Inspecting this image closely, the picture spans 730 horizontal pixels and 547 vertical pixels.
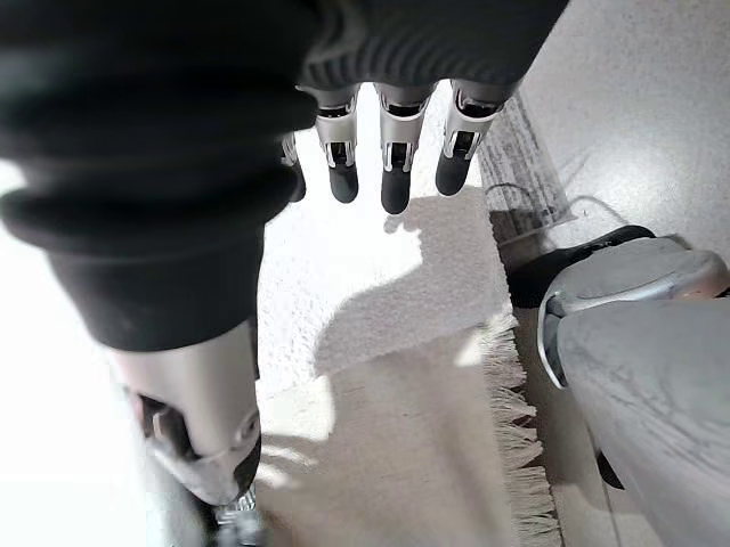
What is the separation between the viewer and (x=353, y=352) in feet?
1.146

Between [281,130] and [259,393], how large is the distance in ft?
1.014

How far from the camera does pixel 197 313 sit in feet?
0.335

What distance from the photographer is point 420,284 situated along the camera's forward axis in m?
0.351

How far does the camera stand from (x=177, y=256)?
7.7 cm

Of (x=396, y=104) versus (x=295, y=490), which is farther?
(x=295, y=490)

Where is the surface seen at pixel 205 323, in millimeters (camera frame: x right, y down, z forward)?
(-42, 10, 106)

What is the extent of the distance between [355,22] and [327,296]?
280 millimetres

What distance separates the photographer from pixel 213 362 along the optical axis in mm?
116

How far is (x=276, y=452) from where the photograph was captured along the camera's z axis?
1.144 feet

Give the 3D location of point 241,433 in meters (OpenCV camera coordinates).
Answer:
(-0.042, 0.056, 0.141)

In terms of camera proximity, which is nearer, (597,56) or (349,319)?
(349,319)

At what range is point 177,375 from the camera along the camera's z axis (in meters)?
0.113

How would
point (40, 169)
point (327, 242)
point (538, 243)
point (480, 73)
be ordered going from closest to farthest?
point (40, 169)
point (480, 73)
point (327, 242)
point (538, 243)

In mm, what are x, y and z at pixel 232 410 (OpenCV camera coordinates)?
(-43, 44, 133)

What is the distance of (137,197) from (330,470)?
350 millimetres

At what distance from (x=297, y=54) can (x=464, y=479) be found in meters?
0.393

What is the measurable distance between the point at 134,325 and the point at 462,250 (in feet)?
1.021

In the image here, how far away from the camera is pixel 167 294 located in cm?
9.4

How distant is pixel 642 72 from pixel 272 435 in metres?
0.743

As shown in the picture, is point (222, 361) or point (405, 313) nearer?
point (222, 361)

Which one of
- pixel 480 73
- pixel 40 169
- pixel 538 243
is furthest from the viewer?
pixel 538 243

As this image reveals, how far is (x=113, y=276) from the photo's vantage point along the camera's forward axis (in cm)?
7.5
